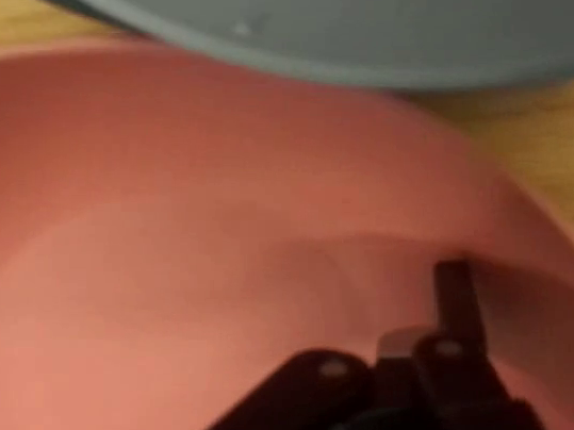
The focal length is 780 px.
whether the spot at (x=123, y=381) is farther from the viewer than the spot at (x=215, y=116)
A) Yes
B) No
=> A)
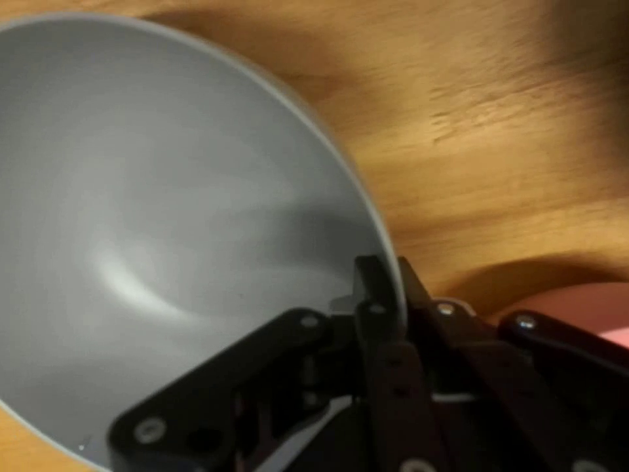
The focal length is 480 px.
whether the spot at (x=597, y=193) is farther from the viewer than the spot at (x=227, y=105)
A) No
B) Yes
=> B)
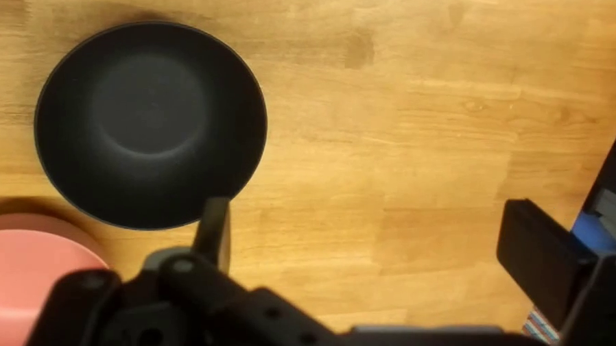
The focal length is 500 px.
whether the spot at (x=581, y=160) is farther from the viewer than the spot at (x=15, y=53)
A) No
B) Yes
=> B)
